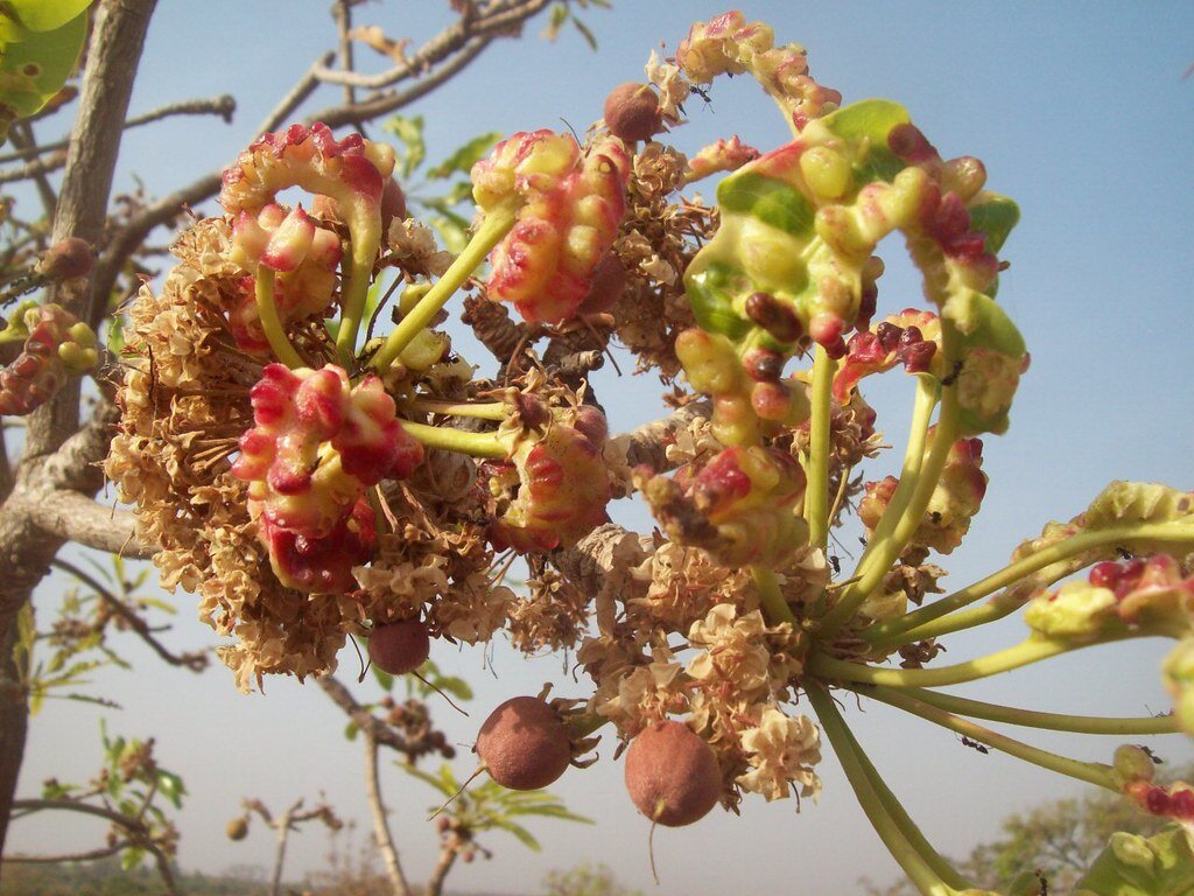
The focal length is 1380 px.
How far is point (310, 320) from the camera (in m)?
0.236
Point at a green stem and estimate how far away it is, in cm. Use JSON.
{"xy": [1034, 715], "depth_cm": 22.7}
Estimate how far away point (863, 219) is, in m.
0.192
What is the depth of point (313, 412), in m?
0.199
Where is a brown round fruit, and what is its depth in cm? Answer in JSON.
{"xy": [673, 775], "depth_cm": 20.8}
